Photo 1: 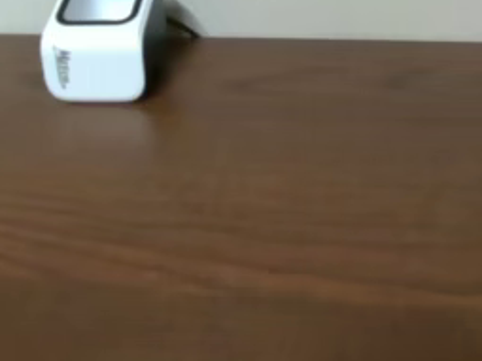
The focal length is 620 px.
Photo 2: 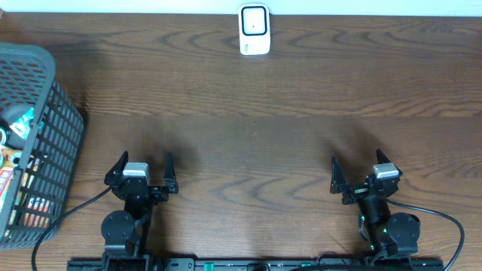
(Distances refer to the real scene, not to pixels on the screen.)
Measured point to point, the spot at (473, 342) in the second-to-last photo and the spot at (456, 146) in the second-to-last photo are 17.2 centimetres apart.
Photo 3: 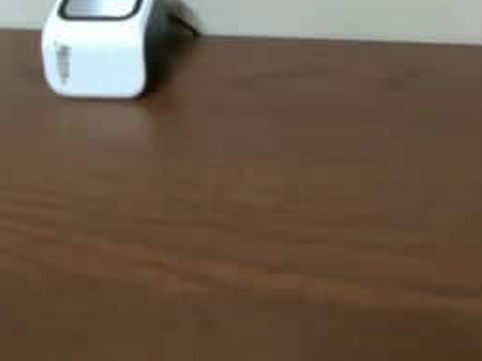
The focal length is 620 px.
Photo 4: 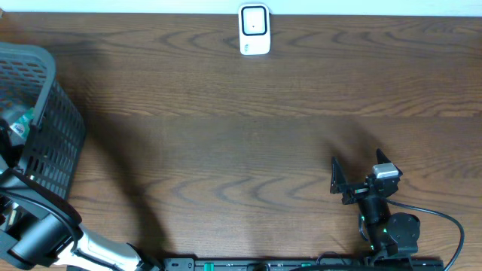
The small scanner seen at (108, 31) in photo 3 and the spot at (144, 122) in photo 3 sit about 7.8 centimetres from each other.
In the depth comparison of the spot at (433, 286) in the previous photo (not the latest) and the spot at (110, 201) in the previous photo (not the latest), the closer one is the spot at (433, 286) in the previous photo (not the latest).
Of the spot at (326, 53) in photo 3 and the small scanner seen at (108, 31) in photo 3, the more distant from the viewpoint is the spot at (326, 53) in photo 3.
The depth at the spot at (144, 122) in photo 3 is 48.3 centimetres.
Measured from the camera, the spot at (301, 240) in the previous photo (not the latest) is 36.1 centimetres away.
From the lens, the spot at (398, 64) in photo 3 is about 53.5 centimetres away.
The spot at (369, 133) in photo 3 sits 44.9 centimetres from the camera.
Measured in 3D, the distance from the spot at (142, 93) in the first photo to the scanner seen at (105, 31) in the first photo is 6.6 centimetres.
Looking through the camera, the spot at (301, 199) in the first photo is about 39.5 centimetres away.
